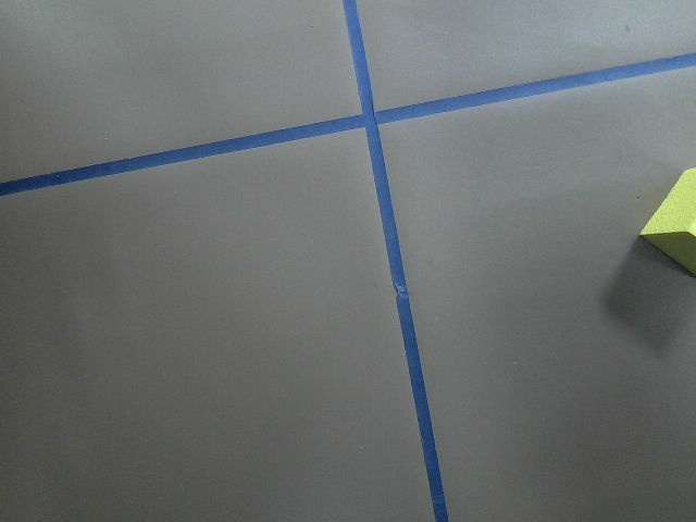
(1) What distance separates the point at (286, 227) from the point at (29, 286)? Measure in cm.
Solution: 21.0 centimeters
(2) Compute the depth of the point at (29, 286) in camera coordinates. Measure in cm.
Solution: 40.1 centimeters
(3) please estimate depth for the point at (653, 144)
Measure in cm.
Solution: 38.3 centimeters
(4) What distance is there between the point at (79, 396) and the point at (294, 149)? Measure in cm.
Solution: 25.9 centimeters
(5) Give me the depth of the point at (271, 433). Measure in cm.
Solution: 39.6 centimeters
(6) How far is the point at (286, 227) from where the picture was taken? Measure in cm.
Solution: 39.4 centimeters
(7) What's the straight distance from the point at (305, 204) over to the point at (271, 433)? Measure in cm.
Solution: 18.0 centimeters
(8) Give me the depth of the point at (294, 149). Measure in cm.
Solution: 39.3 centimeters
